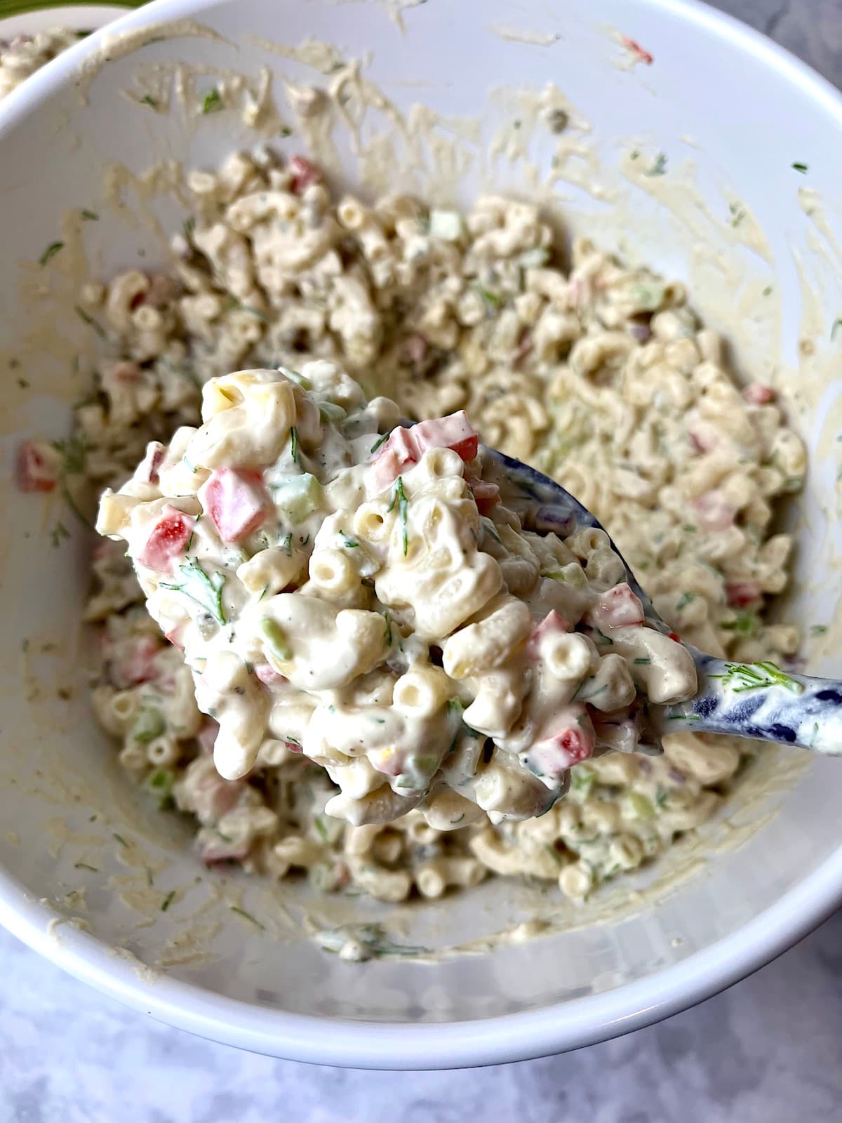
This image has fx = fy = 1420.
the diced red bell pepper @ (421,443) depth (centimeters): 26.6
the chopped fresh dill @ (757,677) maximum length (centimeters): 1.7
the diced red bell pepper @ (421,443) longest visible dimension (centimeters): 2.0
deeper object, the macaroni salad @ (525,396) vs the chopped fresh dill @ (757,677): macaroni salad
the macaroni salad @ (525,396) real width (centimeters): 20.2
